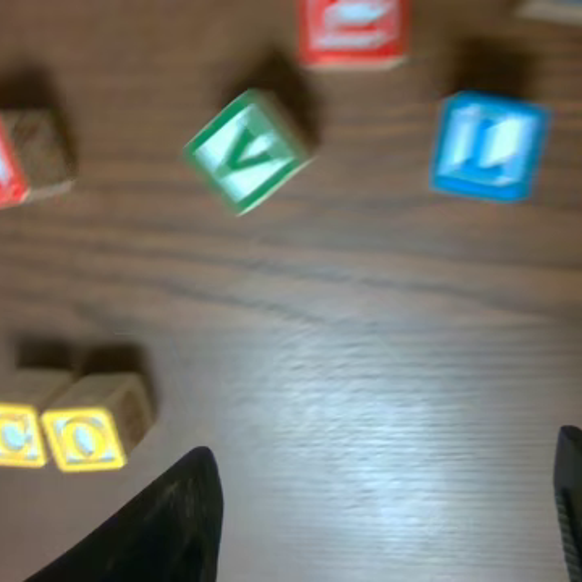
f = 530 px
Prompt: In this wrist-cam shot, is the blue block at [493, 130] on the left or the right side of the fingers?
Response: Right

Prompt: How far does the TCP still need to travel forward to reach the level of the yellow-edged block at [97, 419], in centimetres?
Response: 10.0 cm

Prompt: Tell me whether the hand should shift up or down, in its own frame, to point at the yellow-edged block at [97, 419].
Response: Down

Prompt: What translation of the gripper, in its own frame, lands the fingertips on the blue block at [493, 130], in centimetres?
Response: Right: 3.8 cm; up: 4.8 cm; forward: 10.2 cm

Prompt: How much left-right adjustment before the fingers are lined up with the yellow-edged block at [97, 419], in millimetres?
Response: Left: 113 mm

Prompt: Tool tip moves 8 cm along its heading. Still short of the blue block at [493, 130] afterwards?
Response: Yep

